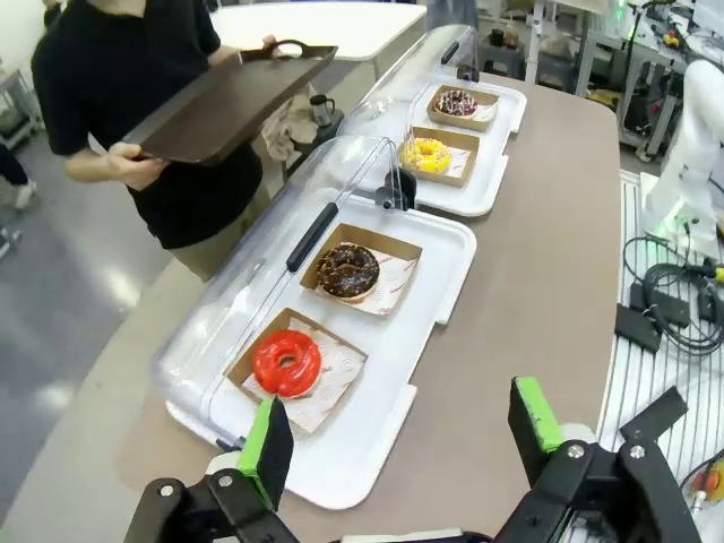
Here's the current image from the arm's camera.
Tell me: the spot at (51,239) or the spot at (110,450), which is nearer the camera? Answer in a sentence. That's the spot at (110,450).
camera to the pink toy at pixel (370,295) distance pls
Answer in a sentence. This photo doesn't show any pink toy.
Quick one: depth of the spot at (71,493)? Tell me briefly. 46 inches from the camera.
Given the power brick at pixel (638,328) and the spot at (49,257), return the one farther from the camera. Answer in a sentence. The spot at (49,257) lies farther out.
